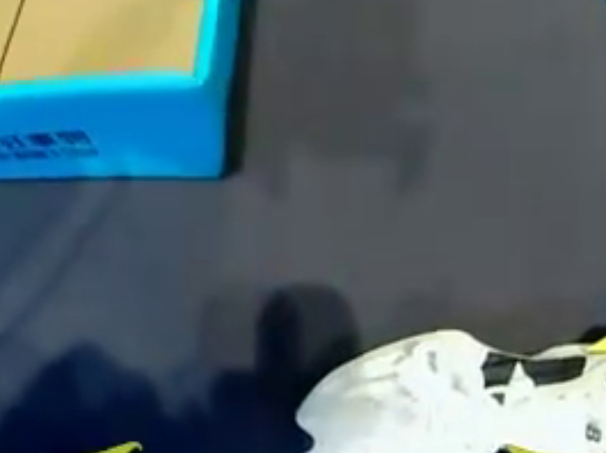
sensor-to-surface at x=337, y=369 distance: 308 mm
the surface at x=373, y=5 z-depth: 402 mm
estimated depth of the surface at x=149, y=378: 324 mm
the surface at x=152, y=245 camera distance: 344 mm
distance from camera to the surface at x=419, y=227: 363 mm
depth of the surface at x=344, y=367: 309 mm
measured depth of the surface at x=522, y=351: 349 mm
